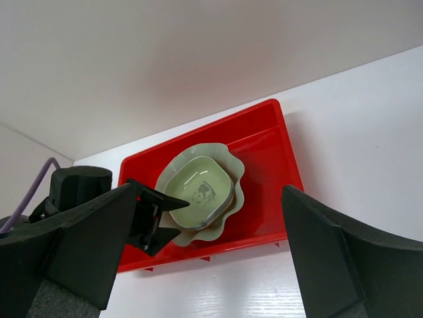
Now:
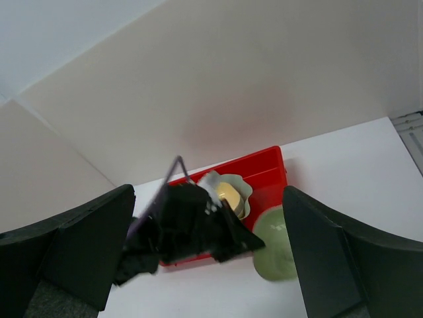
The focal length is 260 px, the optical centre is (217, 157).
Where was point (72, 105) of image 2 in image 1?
out of view
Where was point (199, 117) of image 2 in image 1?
[158, 62]
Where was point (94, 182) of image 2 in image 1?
[37, 158]
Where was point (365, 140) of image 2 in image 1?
[400, 81]
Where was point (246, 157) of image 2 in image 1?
[231, 116]
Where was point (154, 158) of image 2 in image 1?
[108, 121]
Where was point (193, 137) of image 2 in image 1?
[155, 91]
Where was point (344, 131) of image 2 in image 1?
[365, 68]
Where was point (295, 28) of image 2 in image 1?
out of view
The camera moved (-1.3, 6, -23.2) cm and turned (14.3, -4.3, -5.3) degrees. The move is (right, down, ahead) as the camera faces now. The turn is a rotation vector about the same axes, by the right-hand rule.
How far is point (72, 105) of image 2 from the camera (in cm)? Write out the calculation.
In image 1: out of view, so can't triangulate
Estimated depth ~ 88.4 cm
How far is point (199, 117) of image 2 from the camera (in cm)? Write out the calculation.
In image 1: (158, 62)
Lens distortion: small
Without the rotation = (158, 62) rotated by (-14.3, 4.3, 5.3) degrees = (187, 128)
Shift in x = 187 - 199 = -12 px
Pixels from centre = 187 - 217 = -30 px
Depth = (focal length * move right - pixels from centre * move ahead) / shift = (260 * (-1.3) - (-30) * (-23.2)) / (-12) = (-338 - 696) / (-12) = -1034 / (-12) = 86.2 cm
